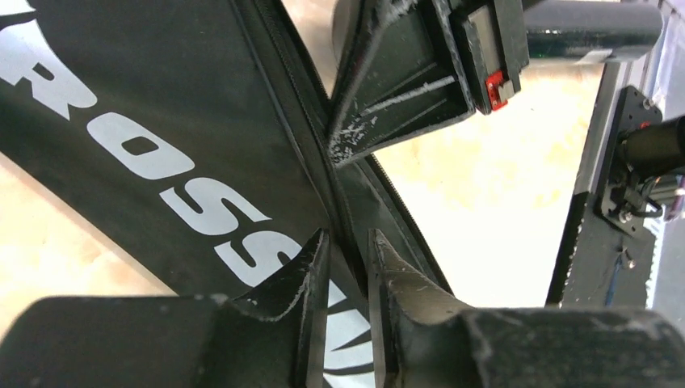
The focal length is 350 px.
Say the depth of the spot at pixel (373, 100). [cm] 16.5 cm
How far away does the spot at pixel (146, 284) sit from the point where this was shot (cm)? 22.5 cm
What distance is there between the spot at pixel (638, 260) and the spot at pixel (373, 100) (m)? 0.422 m
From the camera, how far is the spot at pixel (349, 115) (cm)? 16.7 cm
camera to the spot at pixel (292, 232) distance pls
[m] 0.233 m
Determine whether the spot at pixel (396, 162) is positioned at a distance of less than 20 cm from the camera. no
